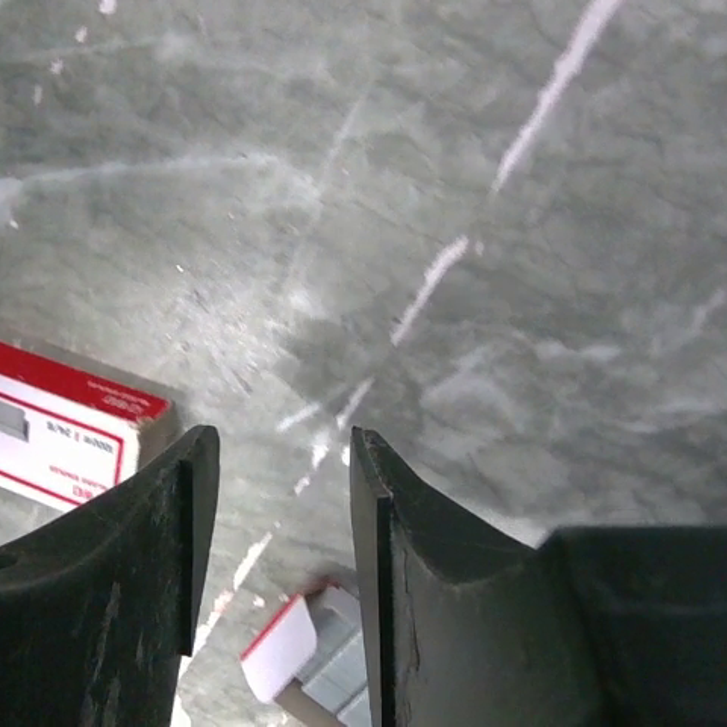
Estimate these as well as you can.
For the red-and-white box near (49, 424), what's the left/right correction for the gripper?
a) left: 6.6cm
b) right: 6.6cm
a)
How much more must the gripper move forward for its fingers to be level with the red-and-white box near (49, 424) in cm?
2.0cm
